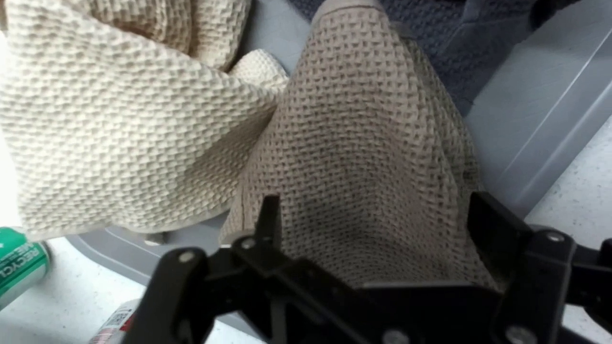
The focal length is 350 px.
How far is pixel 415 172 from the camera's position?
0.15 m

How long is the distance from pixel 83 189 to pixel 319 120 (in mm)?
120

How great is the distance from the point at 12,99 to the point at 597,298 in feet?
0.77

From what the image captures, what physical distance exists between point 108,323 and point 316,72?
0.28 metres

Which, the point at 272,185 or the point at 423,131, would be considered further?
the point at 272,185

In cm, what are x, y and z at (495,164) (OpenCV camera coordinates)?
(11.8, -0.2, 22.1)

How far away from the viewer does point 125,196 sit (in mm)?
174

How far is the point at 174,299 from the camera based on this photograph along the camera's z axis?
8.8 cm

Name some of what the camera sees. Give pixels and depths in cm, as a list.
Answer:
- cream cloth (120, 129): 15.6 cm

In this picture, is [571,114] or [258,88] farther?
[571,114]

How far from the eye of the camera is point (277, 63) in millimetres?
212

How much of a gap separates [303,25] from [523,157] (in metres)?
0.16

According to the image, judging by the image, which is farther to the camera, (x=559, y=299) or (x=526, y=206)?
(x=526, y=206)

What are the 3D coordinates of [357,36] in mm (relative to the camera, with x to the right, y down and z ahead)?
(19, -52, 138)

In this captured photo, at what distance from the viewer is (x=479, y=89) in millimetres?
206

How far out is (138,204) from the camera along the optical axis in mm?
176

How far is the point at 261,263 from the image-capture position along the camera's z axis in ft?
0.33

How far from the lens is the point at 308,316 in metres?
0.08
